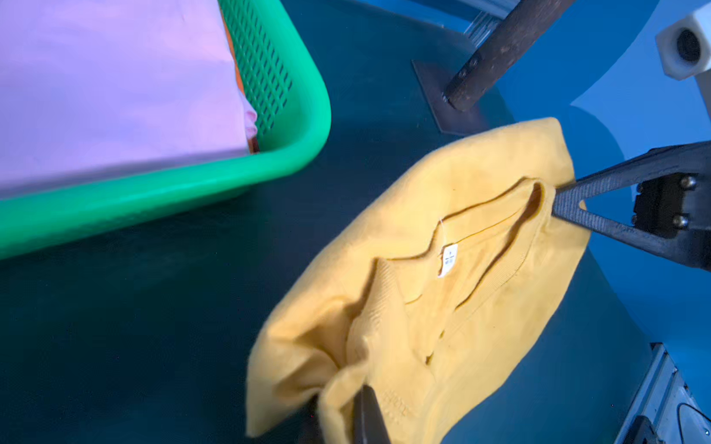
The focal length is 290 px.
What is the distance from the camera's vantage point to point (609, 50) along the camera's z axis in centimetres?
49.8

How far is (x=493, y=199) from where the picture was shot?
180 mm

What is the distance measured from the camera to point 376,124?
0.354m

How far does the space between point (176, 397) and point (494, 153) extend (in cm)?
23.9

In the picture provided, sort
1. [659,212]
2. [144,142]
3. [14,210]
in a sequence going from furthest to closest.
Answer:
[659,212] > [144,142] > [14,210]

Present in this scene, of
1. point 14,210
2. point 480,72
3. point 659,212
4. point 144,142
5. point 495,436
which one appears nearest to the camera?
point 14,210

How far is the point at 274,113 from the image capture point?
22.6cm

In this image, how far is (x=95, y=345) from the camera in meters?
0.169

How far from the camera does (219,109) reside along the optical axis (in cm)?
19.4

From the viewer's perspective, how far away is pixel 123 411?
0.166m

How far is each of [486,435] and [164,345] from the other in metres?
0.293

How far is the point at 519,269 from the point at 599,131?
19.86 inches

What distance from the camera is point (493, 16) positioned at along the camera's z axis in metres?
0.613

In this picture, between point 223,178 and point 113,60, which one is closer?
point 223,178

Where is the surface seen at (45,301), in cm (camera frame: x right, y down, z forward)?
(-18.0, 4.3, 16.5)

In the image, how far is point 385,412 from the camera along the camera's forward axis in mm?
108

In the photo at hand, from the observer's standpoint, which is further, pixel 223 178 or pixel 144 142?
pixel 144 142

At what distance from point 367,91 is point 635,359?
22.85 inches

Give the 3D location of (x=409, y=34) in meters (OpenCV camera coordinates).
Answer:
(0.091, -0.295, 0.483)

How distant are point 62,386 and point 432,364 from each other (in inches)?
8.48

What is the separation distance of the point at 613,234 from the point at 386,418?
0.197 metres

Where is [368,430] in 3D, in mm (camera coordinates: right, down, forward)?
(3, 49, 73)

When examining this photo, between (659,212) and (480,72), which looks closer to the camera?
(659,212)
